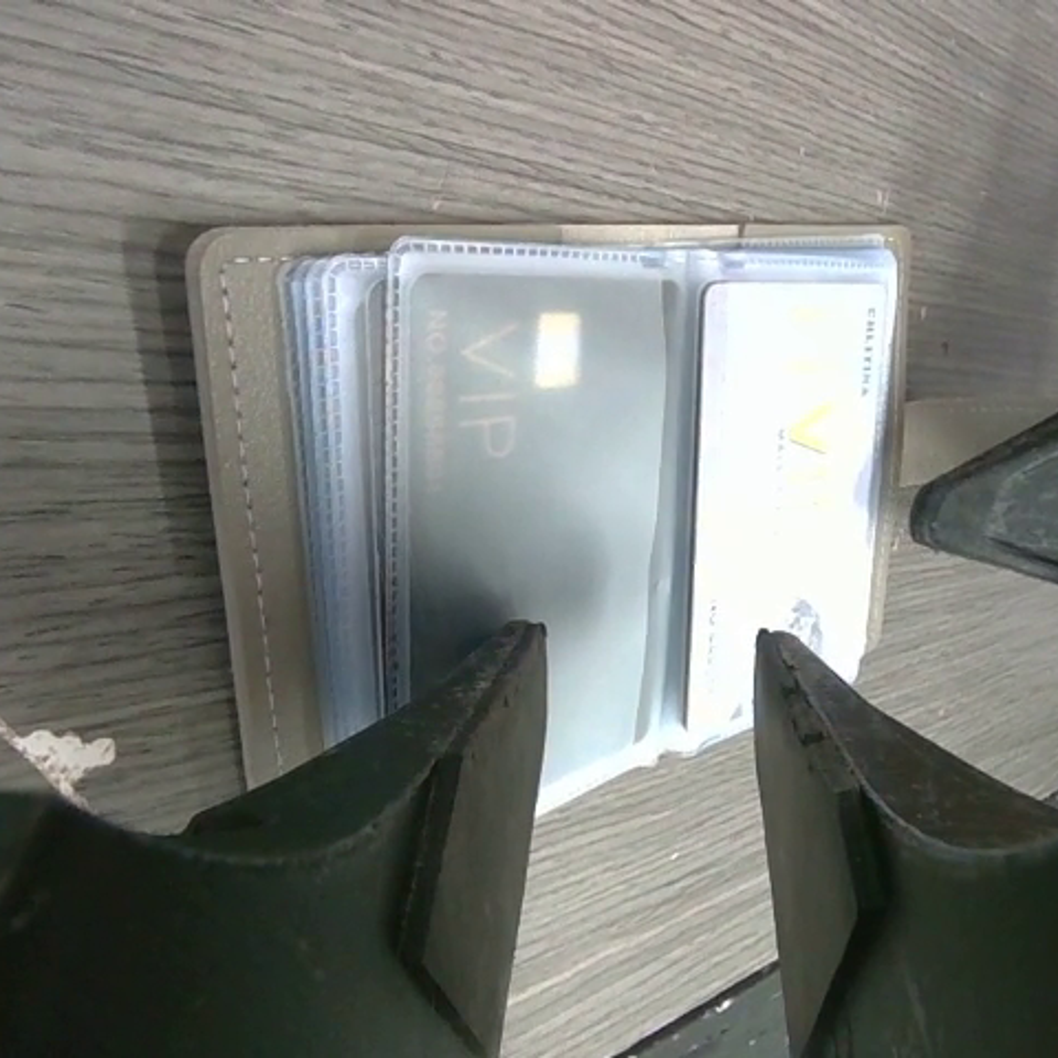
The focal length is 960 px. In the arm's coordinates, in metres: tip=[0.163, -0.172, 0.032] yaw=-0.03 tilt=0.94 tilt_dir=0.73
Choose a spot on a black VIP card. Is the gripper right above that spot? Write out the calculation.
Black VIP card: at (532, 351)
Spot straight below the gripper: (565, 617)
Error right in the image ≈ -0.006 m
Error up in the image ≈ 0.045 m
Image right, in the arm's axes = (cos(yaw), sin(yaw)) = (cos(-0.03), sin(-0.03)) = (1.000, -0.030)
Image up, in the arm's axes = (-sin(yaw), cos(yaw)) = (0.030, 1.000)
Move = error right × image right + error up × image up = -0.006 × (1.000, -0.030) + 0.045 × (0.030, 1.000) = (-0.005, 0.045) m
Goal = tip + move = (0.163, -0.172) + (-0.005, 0.045) = (0.158, -0.127) m
Length of the move = √((-0.005)² + 0.045²) = 0.045 m
Lined up (within 0.02 m)? 0.045 ≥ 0.02, so no
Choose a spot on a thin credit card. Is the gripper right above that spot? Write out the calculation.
Thin credit card: at (792, 386)
Spot straight below the gripper: (565, 617)
Error right in the image ≈ 0.054 m
Error up in the image ≈ 0.034 m
Image right, in the arm's axes = (cos(yaw), sin(yaw)) = (cos(-0.03), sin(-0.03)) = (1.000, -0.030)
Image up, in the arm's axes = (-sin(yaw), cos(yaw)) = (0.030, 1.000)
Move = error right × image right + error up × image up = 0.054 × (1.000, -0.030) + 0.034 × (0.030, 1.000) = (0.055, 0.032) m
Goal = tip + move = (0.163, -0.172) + (0.055, 0.032) = (0.218, -0.140) m
Length of the move = √(0.055² + 0.032²) = 0.064 m
Lined up (within 0.02 m)? 0.064 ≥ 0.02, so no
